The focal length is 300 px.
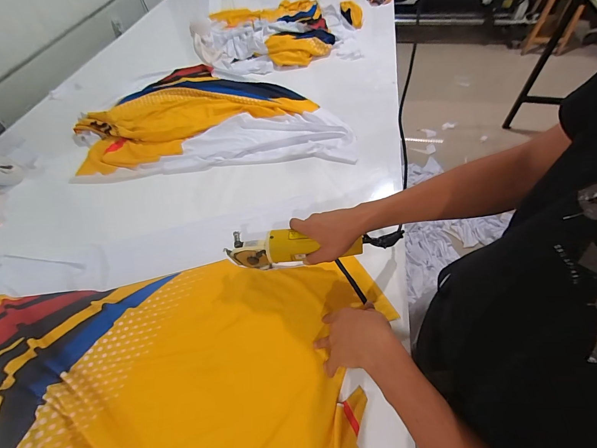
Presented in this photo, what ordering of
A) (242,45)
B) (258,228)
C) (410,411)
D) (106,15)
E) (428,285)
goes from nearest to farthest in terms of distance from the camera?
(410,411), (258,228), (242,45), (428,285), (106,15)

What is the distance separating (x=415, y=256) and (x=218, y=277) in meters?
1.179

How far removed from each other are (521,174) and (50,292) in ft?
2.787

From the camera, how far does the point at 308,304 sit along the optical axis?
556 millimetres

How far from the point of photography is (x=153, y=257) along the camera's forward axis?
0.642 meters

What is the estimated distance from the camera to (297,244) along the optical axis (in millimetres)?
529

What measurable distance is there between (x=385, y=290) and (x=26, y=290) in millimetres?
724

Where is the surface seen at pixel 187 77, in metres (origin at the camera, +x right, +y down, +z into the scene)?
(-0.413, -0.545, 1.126)

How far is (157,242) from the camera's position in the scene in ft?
2.154

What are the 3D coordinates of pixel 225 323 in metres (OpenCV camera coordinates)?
(-0.132, 0.179, 0.546)

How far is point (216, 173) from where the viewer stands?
0.801m

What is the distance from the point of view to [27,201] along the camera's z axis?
0.804 meters

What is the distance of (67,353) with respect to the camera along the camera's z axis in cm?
53.4

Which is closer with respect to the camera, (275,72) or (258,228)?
(258,228)

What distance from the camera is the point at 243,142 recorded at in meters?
0.850

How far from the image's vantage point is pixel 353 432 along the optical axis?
435 mm

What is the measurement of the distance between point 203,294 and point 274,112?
23.63 inches

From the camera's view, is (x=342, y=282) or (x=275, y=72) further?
(x=275, y=72)

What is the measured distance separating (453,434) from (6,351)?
0.719 m

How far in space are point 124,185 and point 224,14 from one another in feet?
3.499

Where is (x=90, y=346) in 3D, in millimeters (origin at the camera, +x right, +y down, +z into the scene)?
(-373, 220, 542)

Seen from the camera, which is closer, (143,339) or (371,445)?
(371,445)

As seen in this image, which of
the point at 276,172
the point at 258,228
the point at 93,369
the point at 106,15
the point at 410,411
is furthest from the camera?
the point at 106,15
